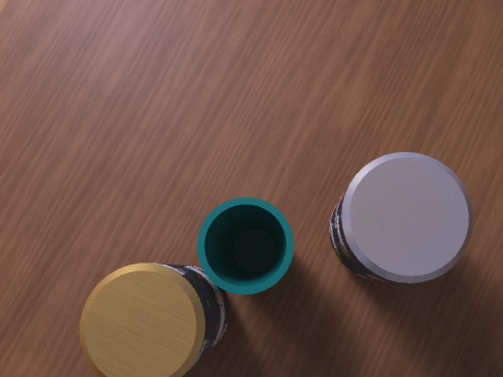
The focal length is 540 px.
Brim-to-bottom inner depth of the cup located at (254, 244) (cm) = 8.0
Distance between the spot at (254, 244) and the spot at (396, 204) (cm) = 13.9
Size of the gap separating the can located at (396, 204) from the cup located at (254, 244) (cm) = 2.8
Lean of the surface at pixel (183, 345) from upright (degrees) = 90
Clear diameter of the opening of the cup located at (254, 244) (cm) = 4.9
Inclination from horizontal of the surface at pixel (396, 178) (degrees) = 0
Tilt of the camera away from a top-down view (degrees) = 10
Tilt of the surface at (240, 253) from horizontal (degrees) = 0
